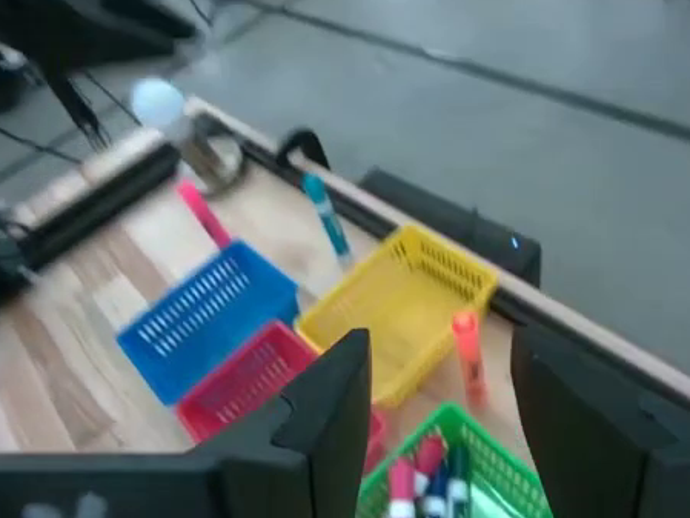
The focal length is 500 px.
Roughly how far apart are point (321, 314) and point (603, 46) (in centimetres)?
225.4

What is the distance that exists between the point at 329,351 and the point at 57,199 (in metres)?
0.815

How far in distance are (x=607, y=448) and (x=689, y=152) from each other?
6.431 ft

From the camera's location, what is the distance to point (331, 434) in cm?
6.8

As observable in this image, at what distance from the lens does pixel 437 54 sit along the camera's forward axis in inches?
94.66

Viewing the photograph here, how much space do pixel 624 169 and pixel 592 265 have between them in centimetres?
43.9

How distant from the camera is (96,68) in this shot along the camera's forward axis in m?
0.319

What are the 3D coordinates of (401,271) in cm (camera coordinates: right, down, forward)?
(5.9, 1.2, 50.1)

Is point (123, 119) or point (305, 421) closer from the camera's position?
point (305, 421)

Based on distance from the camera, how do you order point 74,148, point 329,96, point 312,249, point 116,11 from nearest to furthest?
1. point 116,11
2. point 312,249
3. point 329,96
4. point 74,148

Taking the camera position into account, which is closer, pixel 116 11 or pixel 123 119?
pixel 116 11

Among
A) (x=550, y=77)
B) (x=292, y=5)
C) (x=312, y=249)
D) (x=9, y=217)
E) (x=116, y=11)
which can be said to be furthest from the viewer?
(x=292, y=5)

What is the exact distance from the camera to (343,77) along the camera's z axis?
2.482 metres

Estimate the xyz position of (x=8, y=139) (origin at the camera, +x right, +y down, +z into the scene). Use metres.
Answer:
(-1.886, -0.677, 2.980)

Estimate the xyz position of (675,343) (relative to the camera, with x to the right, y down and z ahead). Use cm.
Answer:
(86.7, 22.2, 122.2)

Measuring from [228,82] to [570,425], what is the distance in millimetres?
2928

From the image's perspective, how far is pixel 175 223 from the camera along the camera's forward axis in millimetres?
679

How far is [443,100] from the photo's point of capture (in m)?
2.150

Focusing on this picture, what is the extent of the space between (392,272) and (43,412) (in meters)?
0.386

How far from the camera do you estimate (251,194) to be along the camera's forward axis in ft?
2.219

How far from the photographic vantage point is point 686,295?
129.1cm

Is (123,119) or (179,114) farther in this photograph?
(123,119)

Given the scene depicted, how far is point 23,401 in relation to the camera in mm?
555
